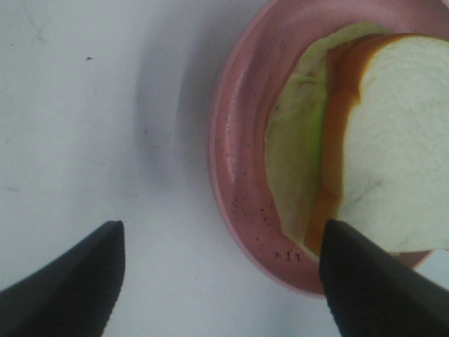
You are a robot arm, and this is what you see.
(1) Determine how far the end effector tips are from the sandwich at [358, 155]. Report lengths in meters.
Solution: 0.109
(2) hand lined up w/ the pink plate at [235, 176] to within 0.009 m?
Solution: no
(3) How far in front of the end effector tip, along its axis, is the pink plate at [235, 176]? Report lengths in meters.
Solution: 0.097
